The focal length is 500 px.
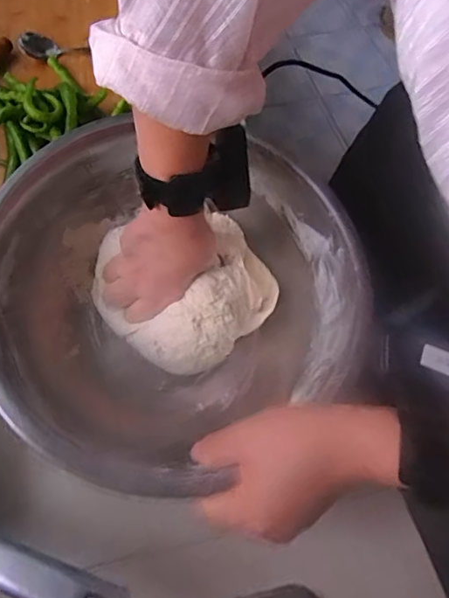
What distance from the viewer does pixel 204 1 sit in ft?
0.757

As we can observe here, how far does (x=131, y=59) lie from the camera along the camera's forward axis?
0.260 meters

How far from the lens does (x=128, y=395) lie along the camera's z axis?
0.469 meters

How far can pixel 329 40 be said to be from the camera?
475 millimetres

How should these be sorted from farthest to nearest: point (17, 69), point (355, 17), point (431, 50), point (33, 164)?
point (17, 69)
point (355, 17)
point (33, 164)
point (431, 50)

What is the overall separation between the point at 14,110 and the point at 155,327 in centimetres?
27.6

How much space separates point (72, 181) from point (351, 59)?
0.312m

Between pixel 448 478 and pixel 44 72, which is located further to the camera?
pixel 44 72

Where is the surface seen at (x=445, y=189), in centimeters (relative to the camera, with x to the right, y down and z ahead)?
(10.2, -5.5, 24.4)

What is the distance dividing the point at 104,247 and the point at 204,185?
0.158 m

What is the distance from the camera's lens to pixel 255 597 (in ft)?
1.463

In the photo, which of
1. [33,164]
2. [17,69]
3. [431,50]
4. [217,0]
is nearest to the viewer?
[431,50]

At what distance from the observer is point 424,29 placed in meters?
0.190

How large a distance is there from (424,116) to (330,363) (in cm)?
23.6

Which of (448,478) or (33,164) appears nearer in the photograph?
(448,478)

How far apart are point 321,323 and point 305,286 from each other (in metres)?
0.058

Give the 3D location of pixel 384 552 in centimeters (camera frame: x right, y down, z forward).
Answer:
(12.3, 19.4, 47.7)

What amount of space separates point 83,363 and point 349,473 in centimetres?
24.6

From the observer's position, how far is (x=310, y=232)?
47.8 centimetres

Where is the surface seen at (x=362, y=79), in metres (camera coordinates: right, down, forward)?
(0.142, -0.231, 0.504)

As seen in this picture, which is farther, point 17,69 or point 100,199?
point 17,69

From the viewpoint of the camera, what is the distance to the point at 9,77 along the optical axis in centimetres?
49.7

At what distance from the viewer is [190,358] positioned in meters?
0.444
